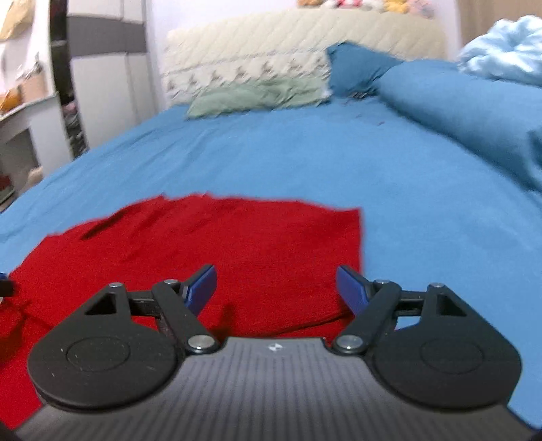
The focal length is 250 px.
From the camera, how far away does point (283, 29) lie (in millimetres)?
1164

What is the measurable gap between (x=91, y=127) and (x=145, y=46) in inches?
29.75

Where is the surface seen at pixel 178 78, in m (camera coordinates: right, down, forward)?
(-0.590, -0.867, 1.255)

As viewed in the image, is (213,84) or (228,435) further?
(213,84)

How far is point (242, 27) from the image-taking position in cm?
115.6

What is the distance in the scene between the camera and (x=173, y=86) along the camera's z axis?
127.3cm

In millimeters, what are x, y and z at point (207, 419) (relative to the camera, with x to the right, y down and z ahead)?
(-14, 40, 38)

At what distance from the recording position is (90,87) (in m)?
1.041

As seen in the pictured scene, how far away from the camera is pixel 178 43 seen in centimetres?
117.8

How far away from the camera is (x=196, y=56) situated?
1.213 m

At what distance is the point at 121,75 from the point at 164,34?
0.420 metres

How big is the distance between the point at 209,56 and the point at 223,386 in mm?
1594

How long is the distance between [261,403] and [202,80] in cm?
156.4

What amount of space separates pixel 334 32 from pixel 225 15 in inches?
28.45

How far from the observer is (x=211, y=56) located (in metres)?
1.216

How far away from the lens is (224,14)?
1.218 meters

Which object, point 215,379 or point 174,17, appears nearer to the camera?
point 215,379

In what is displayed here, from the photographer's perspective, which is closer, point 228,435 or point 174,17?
point 228,435

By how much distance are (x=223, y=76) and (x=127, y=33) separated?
0.873 metres

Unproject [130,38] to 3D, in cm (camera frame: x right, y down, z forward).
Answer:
(-101.7, -128.7, 118.2)

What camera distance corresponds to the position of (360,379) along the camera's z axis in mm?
48
